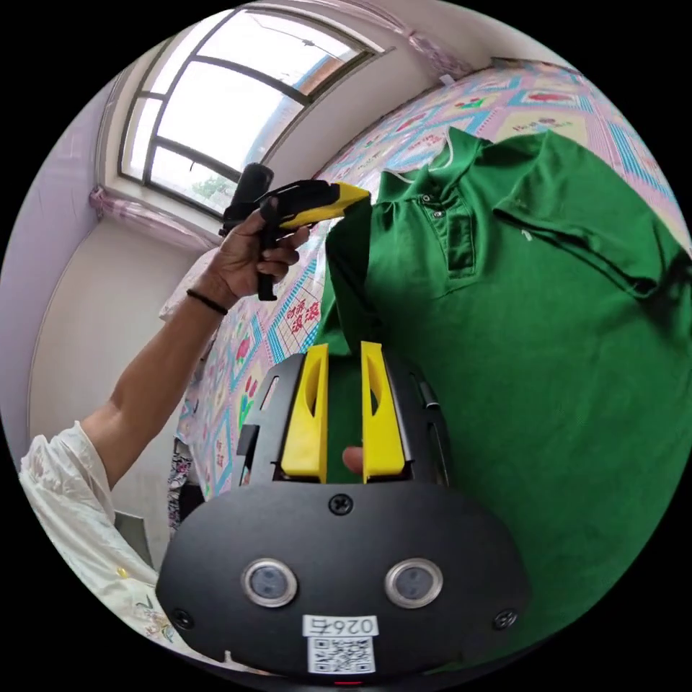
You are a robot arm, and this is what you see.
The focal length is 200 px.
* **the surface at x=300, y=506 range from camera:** 4.5 cm
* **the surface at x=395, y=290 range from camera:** 28.9 cm
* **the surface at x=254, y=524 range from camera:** 3.9 cm
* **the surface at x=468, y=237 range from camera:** 21.7 cm
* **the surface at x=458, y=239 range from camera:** 22.1 cm
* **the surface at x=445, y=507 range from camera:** 4.3 cm
